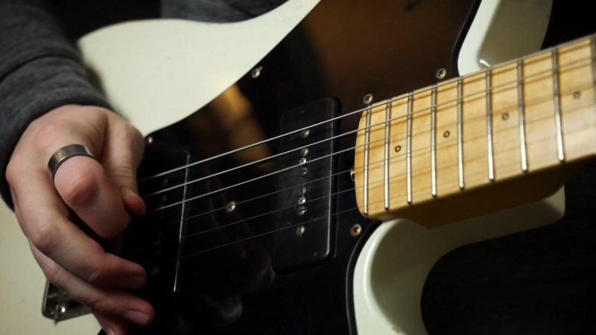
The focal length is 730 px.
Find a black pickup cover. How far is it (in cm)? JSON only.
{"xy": [317, 183], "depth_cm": 39.8}
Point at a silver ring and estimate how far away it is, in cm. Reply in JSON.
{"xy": [65, 156], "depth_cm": 41.3}
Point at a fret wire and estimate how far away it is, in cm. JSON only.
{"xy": [558, 107], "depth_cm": 31.3}
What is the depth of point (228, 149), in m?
0.453
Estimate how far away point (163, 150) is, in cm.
49.0
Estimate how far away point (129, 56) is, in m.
0.557
